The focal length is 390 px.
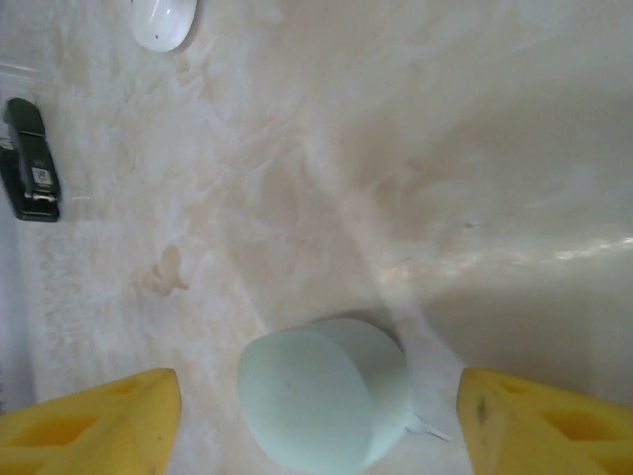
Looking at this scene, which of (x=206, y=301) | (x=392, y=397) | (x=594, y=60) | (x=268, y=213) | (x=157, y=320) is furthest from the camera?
(x=157, y=320)

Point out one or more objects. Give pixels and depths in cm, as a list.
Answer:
- case (309, 391): 10.6 cm

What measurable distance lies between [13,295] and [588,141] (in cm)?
76.9

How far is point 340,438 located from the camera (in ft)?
0.33

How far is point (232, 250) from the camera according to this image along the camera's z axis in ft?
0.57

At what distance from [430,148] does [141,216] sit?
197mm

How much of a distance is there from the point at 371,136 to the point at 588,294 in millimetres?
69

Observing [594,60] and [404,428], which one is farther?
[404,428]

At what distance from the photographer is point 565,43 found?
3.15 inches

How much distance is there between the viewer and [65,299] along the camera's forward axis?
1.305 feet

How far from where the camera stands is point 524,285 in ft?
0.29

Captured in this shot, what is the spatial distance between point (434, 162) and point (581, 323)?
50 millimetres

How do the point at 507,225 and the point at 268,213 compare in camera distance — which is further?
the point at 268,213

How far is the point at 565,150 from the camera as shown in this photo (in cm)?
8.1

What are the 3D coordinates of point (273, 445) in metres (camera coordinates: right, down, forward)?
(-0.013, 0.062, 0.117)

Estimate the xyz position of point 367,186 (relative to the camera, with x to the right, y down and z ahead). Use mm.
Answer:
(15, -17, 118)

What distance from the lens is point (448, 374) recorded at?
0.340 feet

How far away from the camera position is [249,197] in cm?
16.1
